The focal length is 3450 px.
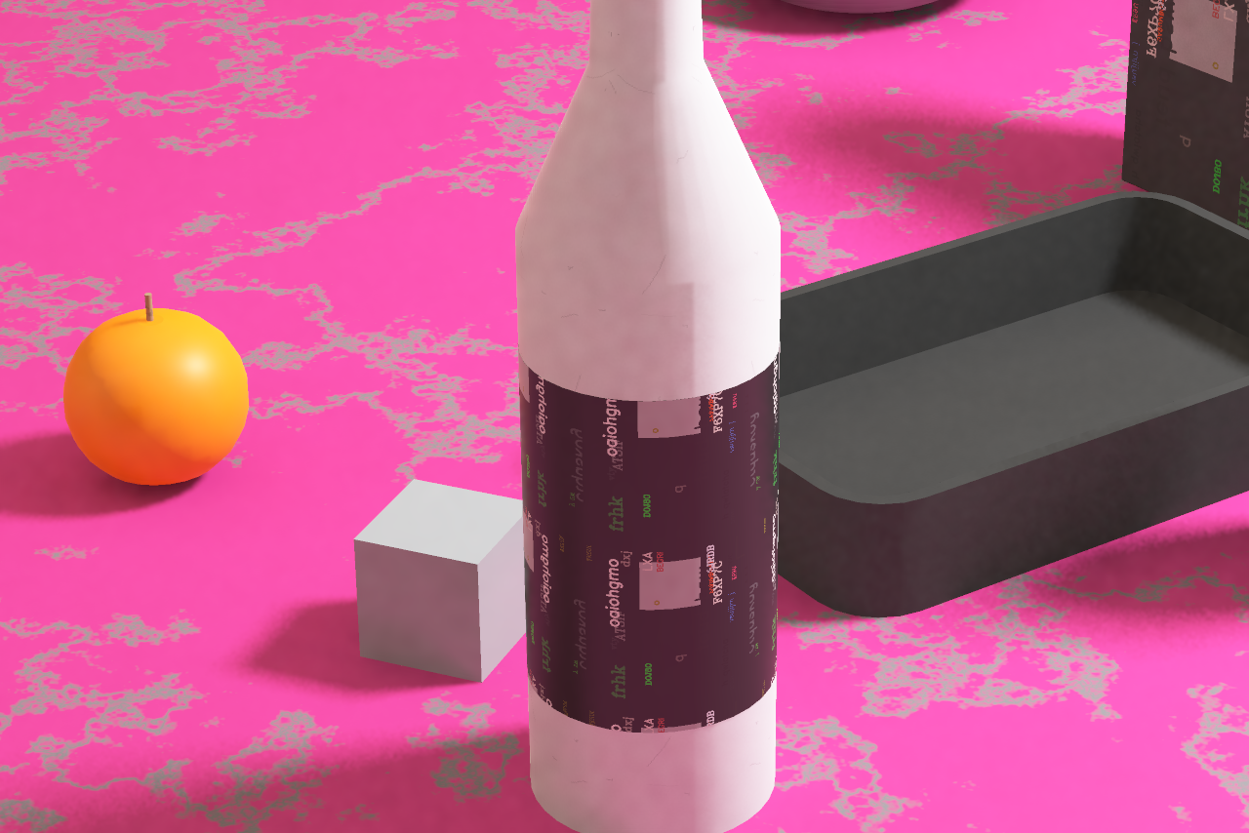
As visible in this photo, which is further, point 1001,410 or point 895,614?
point 1001,410

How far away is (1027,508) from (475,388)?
0.797 ft

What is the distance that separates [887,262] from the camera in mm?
1306

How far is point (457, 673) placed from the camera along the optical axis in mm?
1125

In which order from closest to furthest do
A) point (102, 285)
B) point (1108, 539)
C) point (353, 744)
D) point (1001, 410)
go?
point (353, 744), point (1108, 539), point (1001, 410), point (102, 285)

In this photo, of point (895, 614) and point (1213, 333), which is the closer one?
point (895, 614)

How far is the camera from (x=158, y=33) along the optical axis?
1.651 metres

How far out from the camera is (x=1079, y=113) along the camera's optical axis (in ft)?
5.081

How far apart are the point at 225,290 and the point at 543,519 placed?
1.373 feet

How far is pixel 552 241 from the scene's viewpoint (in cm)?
96.4

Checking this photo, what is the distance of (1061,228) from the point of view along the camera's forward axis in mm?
1346

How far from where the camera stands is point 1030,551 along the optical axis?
118.0 cm

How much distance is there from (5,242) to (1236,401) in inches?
20.79

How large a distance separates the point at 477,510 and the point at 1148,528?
0.244 m

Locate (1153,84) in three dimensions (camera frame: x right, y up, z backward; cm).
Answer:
(22.2, 13.9, -144.7)

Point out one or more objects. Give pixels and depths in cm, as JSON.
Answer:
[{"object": "tray", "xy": [1004, 387], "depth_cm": 130.1}]

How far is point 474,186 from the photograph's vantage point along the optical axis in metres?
1.483

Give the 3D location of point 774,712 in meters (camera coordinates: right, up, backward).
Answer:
(0.046, -0.090, -1.053)
